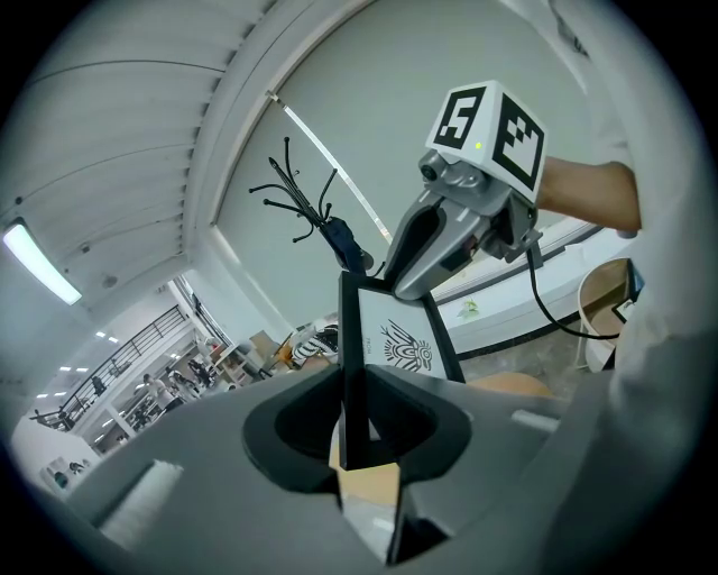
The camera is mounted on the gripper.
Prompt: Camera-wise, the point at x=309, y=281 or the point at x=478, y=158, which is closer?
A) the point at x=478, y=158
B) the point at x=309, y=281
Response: A

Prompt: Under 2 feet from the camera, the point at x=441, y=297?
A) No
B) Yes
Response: A

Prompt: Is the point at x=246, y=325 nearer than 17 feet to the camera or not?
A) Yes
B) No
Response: A

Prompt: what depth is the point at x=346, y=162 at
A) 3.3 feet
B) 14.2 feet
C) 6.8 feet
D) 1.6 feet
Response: A

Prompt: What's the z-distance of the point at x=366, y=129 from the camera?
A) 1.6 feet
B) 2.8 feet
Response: B

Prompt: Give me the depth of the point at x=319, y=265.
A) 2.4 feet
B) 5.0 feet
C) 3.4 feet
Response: B

